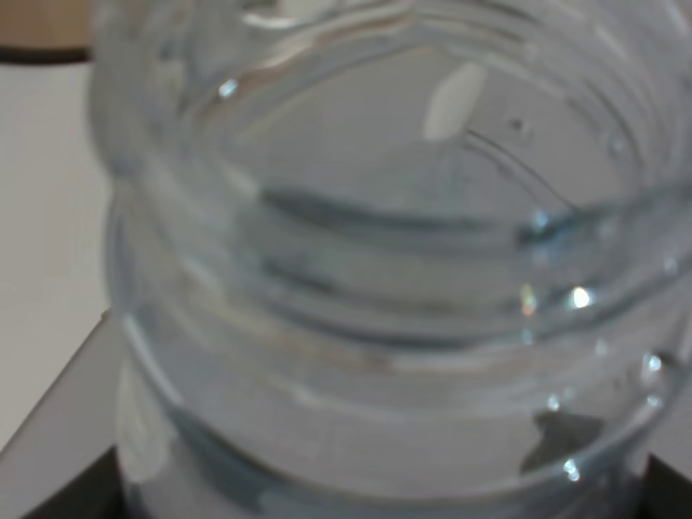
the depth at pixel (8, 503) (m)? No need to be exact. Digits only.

0.30

